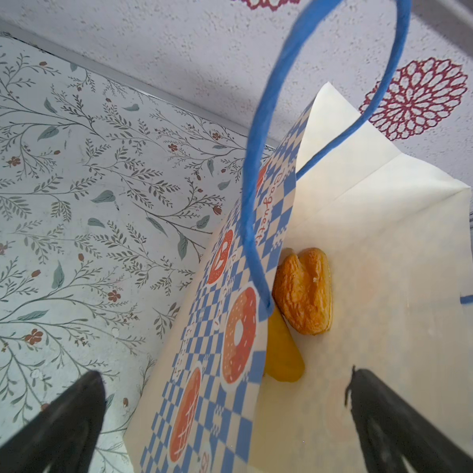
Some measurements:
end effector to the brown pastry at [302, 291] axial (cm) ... 20
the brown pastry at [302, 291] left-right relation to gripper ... right
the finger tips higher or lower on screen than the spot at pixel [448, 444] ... higher
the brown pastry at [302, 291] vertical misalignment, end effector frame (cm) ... down by 12
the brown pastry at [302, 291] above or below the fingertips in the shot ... above
